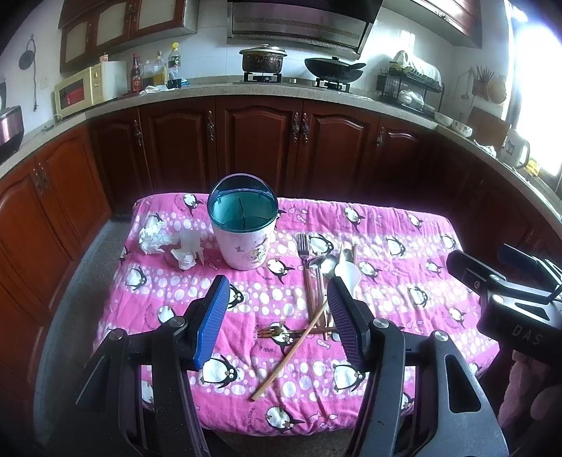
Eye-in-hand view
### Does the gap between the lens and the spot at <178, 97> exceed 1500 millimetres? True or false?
False

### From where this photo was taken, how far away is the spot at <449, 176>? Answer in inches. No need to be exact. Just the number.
34

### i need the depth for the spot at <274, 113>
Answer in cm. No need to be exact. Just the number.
90

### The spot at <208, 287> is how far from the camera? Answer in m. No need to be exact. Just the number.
0.36

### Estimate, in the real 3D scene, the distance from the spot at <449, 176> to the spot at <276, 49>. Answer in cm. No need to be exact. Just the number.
111

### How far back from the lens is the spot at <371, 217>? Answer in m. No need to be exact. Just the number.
0.50

